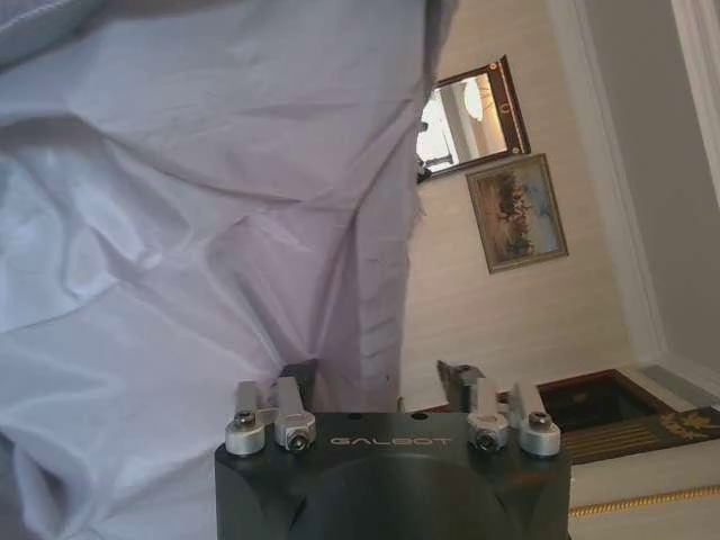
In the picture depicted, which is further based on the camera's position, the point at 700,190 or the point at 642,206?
the point at 642,206

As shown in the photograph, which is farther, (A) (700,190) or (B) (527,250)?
(B) (527,250)

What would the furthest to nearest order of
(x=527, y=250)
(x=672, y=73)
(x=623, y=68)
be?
(x=527, y=250) → (x=623, y=68) → (x=672, y=73)

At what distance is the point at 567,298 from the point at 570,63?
179.9 cm

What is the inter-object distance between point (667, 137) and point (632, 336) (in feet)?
5.066

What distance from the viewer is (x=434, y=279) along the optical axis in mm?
3592

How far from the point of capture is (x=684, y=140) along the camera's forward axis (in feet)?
8.224

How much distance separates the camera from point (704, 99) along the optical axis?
232.4 centimetres

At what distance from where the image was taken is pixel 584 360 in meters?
3.472

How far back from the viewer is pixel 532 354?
3528 millimetres

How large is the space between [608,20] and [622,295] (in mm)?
1970

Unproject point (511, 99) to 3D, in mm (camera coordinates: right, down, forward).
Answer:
(1198, -1327, 3345)

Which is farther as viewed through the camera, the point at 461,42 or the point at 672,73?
the point at 461,42

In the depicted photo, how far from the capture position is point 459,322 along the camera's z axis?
3.592 m

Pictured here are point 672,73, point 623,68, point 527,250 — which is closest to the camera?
point 672,73

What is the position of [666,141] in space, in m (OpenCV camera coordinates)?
(1.919, -0.811, 2.677)

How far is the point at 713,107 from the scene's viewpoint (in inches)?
91.10

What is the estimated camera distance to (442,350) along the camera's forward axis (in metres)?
3.630

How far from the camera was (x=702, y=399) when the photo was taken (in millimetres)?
2644

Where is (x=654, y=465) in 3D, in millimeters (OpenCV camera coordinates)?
(1505, 965, 2186)

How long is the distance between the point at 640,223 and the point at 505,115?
1288 millimetres

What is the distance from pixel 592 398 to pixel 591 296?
2.579 ft

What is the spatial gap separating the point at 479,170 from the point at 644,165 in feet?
3.625
